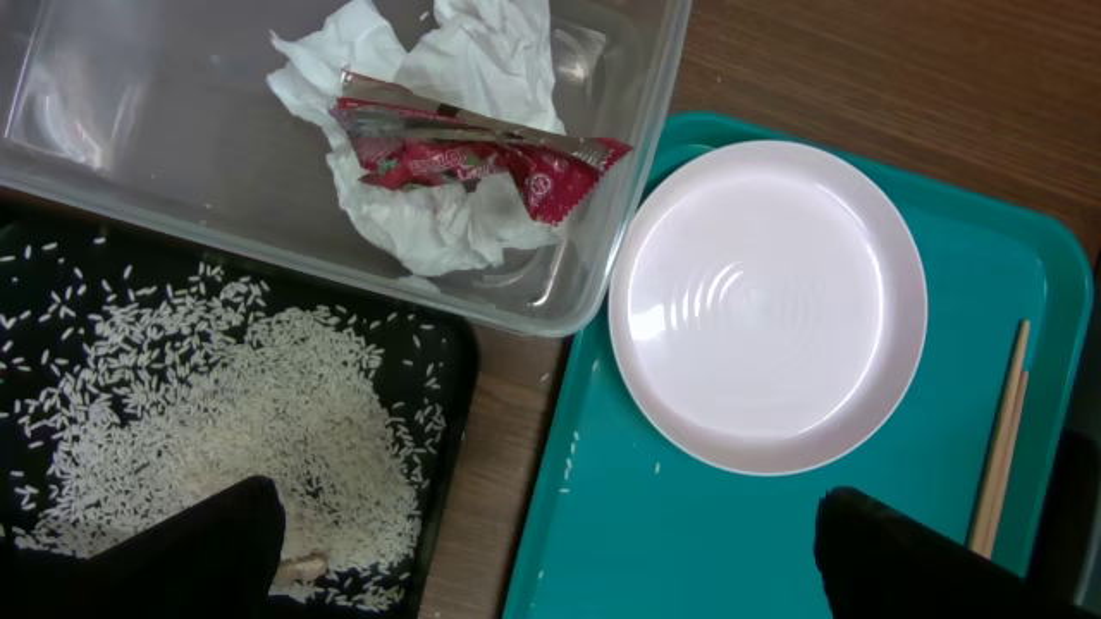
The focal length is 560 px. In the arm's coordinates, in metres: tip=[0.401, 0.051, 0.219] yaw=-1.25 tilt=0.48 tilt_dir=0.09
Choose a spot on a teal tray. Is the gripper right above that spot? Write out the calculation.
Teal tray: pixel (678, 540)
Where the gripper would land: (503, 375)
Error right in the picture ≈ 0.103 m
Error up in the picture ≈ -0.098 m
Picture right, in the arm's axes = (cos(yaw), sin(yaw)) = (cos(-1.25), sin(-1.25)) = (0.315, -0.949)
Picture up, in the arm's axes = (-sin(yaw), cos(yaw)) = (0.949, 0.315)
Move = error right · picture right + error up · picture up = 0.103 · (0.315, -0.949) + (-0.098) · (0.949, 0.315) = (-0.061, -0.129) m
Target = tip + move = (0.401, 0.051) + (-0.061, -0.129) = (0.340, -0.078) m
Length of the move = √((-0.061)² + (-0.129)²) = 0.143 m
Lined up (within 0.02 m)? 0.143 ≥ 0.02, so no
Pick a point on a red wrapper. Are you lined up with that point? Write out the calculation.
Red wrapper: pixel (430, 145)
Where the gripper would land: (503, 375)
Error right in the picture ≈ -0.035 m
Error up in the picture ≈ 0.110 m
Picture right, in the arm's axes = (cos(yaw), sin(yaw)) = (cos(-1.25), sin(-1.25)) = (0.315, -0.949)
Picture up, in the arm's axes = (-sin(yaw), cos(yaw)) = (0.949, 0.315)
Move = error right · picture right + error up · picture up = -0.035 · (0.315, -0.949) + 0.110 · (0.949, 0.315) = (0.093, 0.068) m
Target = tip + move = (0.401, 0.051) + (0.093, 0.068) = (0.494, 0.119) m
Length of the move = √(0.093² + 0.068²) = 0.115 m
Lined up (within 0.02 m)? 0.115 ≥ 0.02, so no
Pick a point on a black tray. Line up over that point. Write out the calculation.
Black tray: pixel (162, 257)
Where the gripper would land: (503, 375)
Error right in the picture ≈ -0.181 m
Error up in the picture ≈ 0.063 m
Picture right, in the arm's axes = (cos(yaw), sin(yaw)) = (cos(-1.25), sin(-1.25)) = (0.315, -0.949)
Picture up, in the arm's axes = (-sin(yaw), cos(yaw)) = (0.949, 0.315)
Move = error right · picture right + error up · picture up = -0.181 · (0.315, -0.949) + 0.063 · (0.949, 0.315) = (0.003, 0.192) m
Target = tip + move = (0.401, 0.051) + (0.003, 0.192) = (0.404, 0.243) m
Length of the move = √(0.003² + 0.192²) = 0.192 m
Already lined up (within 0.02 m)? 0.192 ≥ 0.02, so no
